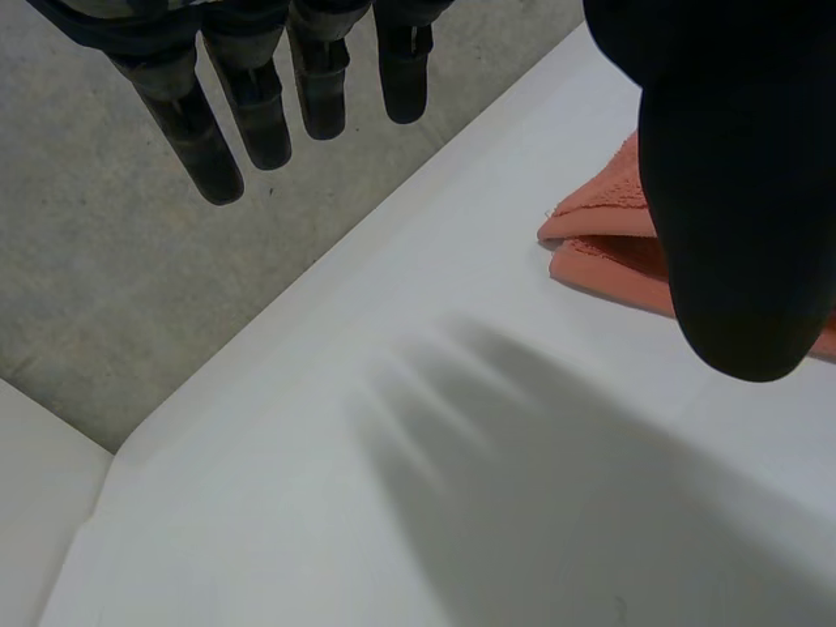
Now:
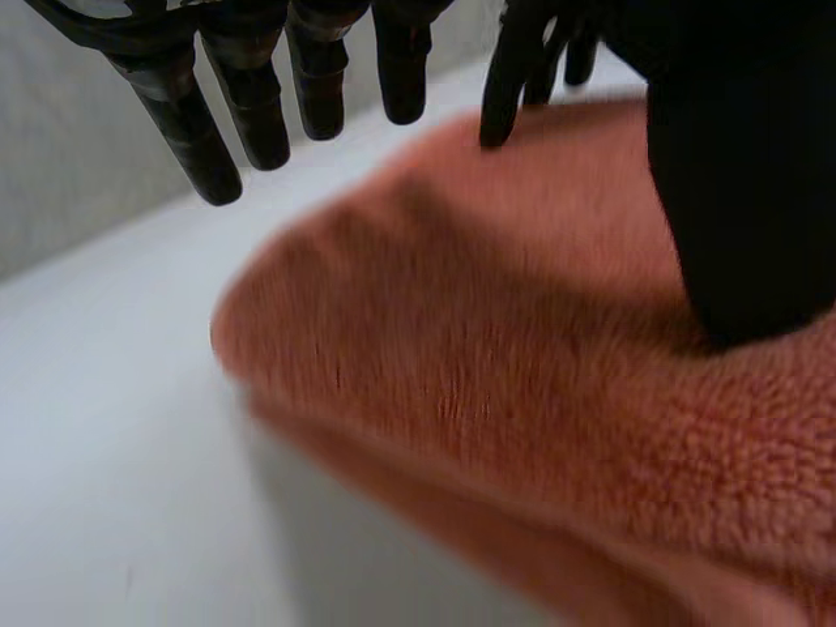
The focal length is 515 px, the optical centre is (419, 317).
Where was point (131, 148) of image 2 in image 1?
[374, 133]
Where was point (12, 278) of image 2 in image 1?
[311, 265]
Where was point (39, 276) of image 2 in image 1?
[335, 255]
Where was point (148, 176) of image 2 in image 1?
[390, 155]
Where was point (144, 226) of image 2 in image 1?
[400, 196]
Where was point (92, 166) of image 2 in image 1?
[349, 157]
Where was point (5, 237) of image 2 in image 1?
[301, 231]
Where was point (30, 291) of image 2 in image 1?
[337, 265]
